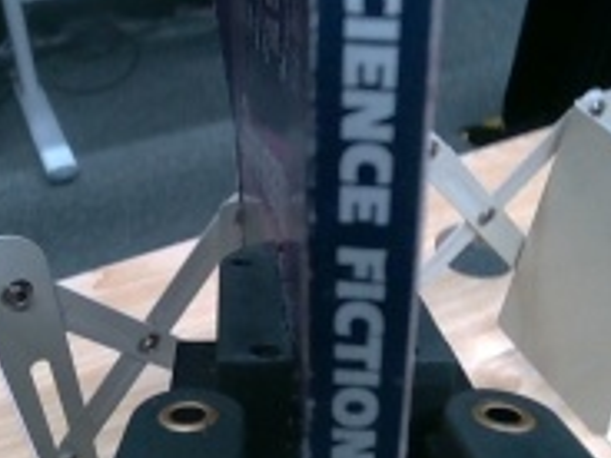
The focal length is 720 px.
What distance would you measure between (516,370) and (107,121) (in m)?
1.505

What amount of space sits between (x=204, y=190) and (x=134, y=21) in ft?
2.799

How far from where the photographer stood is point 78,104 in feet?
5.838

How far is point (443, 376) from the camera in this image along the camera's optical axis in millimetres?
84

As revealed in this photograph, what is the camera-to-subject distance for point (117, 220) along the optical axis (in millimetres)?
1455

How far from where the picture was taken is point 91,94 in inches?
71.59

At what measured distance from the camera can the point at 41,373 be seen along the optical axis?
0.362 m

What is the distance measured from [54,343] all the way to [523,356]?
0.855ft

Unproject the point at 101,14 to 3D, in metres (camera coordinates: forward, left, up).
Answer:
(2.137, 0.615, 0.641)

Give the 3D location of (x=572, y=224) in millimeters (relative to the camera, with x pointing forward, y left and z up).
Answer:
(311, -109, 2)

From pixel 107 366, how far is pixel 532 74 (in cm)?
134.3

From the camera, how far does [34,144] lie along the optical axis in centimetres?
160.5

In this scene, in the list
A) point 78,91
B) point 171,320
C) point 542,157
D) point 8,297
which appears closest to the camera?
point 8,297

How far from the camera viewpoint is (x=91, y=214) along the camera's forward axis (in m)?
1.462

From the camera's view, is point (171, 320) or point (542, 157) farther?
point (542, 157)

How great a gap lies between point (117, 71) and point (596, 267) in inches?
69.92

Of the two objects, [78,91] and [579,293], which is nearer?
[579,293]

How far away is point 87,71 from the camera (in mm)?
1903

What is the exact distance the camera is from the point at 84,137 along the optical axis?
1.666 meters

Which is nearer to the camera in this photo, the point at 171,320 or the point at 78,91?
the point at 171,320

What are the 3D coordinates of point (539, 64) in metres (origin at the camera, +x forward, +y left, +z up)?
(1.512, -0.462, 0.327)

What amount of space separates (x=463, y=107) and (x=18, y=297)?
5.833 feet

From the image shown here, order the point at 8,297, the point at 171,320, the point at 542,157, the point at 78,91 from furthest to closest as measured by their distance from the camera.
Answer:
the point at 78,91 > the point at 542,157 > the point at 171,320 > the point at 8,297
